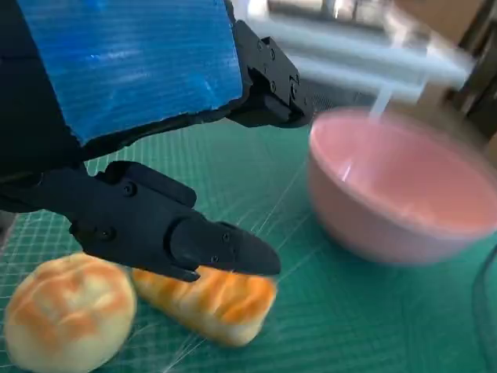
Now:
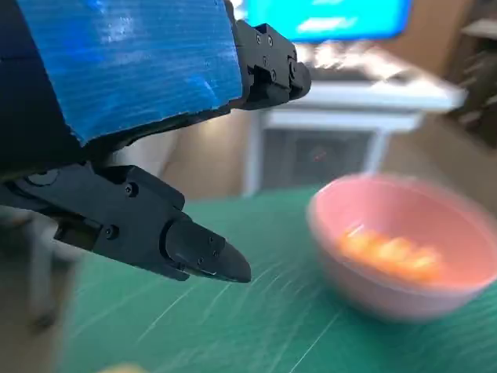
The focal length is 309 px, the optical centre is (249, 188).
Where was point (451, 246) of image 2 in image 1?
[449, 197]
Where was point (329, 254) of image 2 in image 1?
[323, 181]
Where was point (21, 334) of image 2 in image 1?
out of view
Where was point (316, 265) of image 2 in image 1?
[302, 203]
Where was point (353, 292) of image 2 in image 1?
[342, 226]
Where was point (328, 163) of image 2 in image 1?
hidden
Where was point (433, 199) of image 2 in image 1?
[438, 147]
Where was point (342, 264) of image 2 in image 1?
[336, 192]
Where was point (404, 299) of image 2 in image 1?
[397, 237]
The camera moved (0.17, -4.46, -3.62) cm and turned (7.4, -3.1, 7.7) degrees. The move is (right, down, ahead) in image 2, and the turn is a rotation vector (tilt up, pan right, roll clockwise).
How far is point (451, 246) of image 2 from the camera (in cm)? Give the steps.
Same point in image 1: (449, 197)
Lens distortion: small
Without the rotation = (449, 197) rotated by (-7.4, 3.1, -7.7) degrees = (477, 209)
Shift in y = 209 - 246 = -37 px
Pixels from centre = 209 - 188 = 21 px
Depth = (focal length * move down - pixels from centre * move ahead) / shift = (309 * (-4.46) - 21 * (-3.62)) / (-37) = (-1378.14 - (-76.02)) / (-37) = -1302.12 / (-37) = 35.2 cm
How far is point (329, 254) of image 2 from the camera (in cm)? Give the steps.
Same point in image 1: (323, 181)
Lens distortion: small
Without the rotation = (323, 181) rotated by (-7.4, 3.1, -7.7) degrees = (342, 210)
Shift in y = 210 - 254 = -44 px
Pixels from centre = 210 - 188 = 22 px
Depth = (focal length * move down - pixels from centre * move ahead) / shift = (309 * (-4.46) - 22 * (-3.62)) / (-44) = (-1378.14 - (-79.64)) / (-44) = -1298.5 / (-44) = 29.5 cm
